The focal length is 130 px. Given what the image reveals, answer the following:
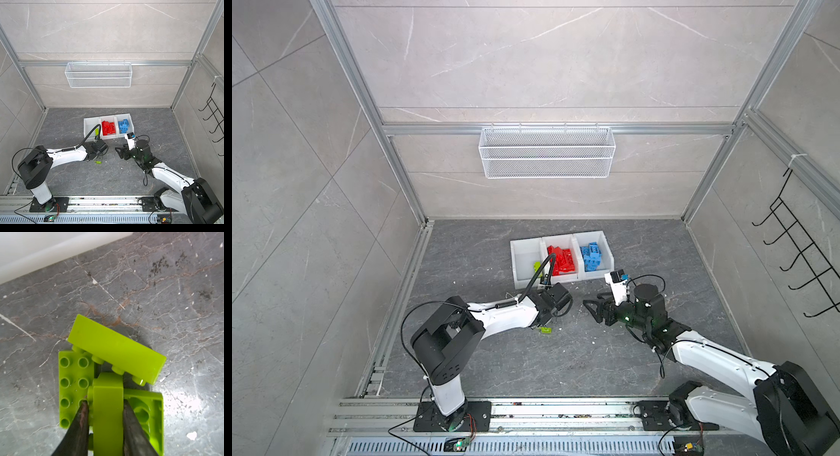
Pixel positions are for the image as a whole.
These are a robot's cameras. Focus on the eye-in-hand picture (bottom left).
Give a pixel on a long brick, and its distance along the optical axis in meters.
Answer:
(116,351), 0.083 meters

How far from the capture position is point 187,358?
112 millimetres

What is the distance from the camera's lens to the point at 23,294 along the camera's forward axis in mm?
115

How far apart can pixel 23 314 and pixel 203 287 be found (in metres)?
0.164

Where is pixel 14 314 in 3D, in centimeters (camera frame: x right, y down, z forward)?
(-9.5, -2.7, 11.7)

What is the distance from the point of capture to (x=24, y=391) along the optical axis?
122mm

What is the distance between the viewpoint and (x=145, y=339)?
0.112m

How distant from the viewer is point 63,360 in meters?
0.105

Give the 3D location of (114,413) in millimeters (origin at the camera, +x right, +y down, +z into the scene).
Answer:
(1, 40, 79)

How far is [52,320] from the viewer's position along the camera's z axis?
0.115 m

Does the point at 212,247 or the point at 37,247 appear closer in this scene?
the point at 37,247

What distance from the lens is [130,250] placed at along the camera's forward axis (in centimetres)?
10.7

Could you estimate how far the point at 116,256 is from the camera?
0.108 m

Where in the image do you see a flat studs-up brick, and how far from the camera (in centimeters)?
(75, 387), 10.8 centimeters

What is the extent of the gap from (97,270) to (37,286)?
0.195 ft

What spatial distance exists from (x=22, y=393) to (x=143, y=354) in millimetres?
122

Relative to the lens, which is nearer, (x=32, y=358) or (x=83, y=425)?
(x=83, y=425)

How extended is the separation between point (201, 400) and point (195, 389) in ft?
0.034

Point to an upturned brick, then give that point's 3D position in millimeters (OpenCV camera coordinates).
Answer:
(145, 410), at (26, 48, 100)
